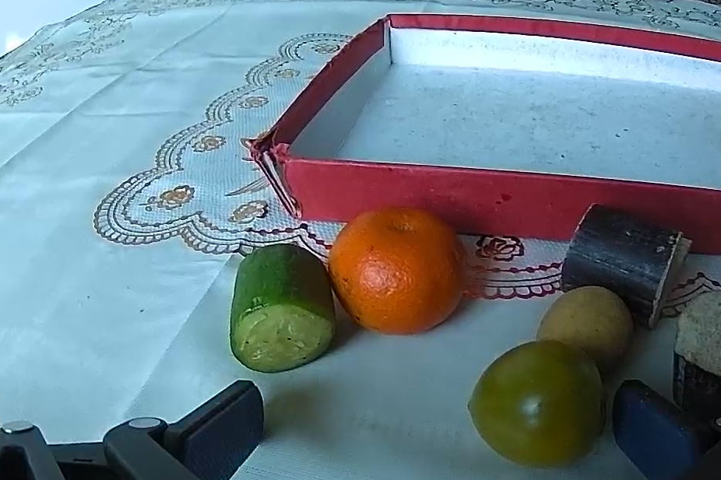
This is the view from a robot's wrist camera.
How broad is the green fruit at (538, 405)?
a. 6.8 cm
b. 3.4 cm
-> b
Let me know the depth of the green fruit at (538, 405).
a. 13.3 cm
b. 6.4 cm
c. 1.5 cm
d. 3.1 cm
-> a
